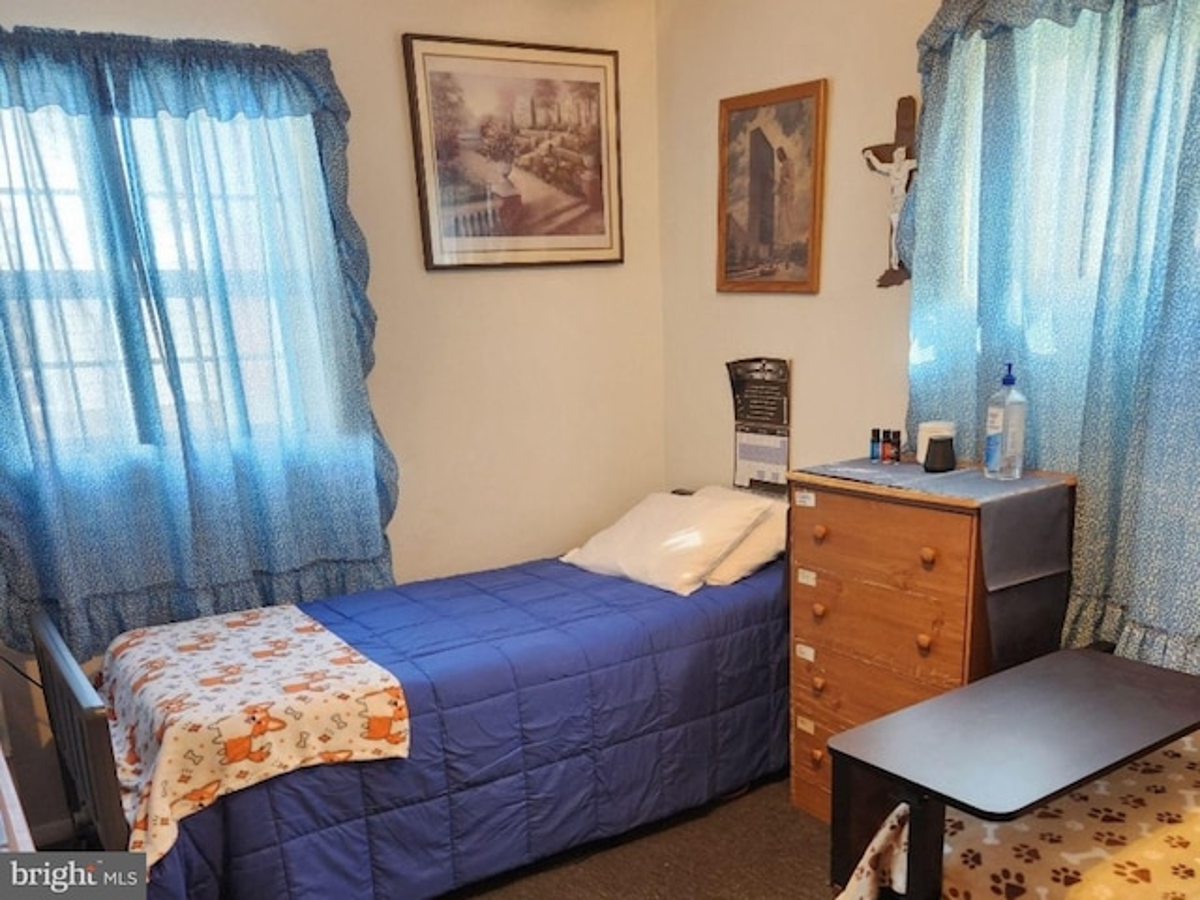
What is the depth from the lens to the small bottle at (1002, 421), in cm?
213.7
